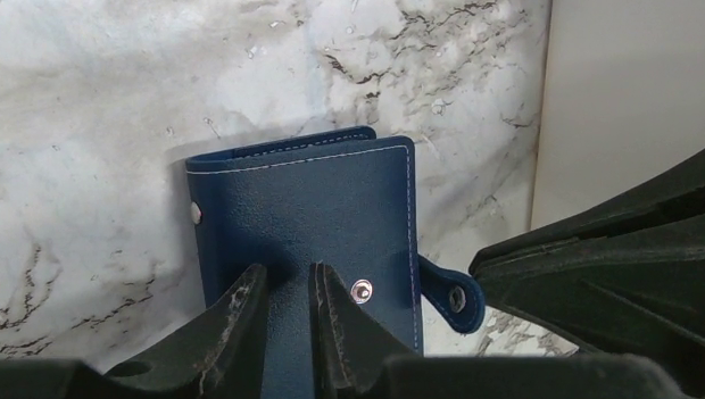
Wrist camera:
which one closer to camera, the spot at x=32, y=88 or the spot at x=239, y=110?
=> Should be the spot at x=32, y=88.
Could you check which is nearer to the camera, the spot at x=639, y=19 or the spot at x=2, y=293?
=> Should be the spot at x=2, y=293.
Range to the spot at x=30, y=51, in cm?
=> The camera is 11.2 centimeters from the spot at x=30, y=51.
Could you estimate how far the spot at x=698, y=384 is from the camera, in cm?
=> Its depth is about 16.2 centimeters.
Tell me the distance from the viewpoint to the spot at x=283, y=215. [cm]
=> 15.0 centimeters.
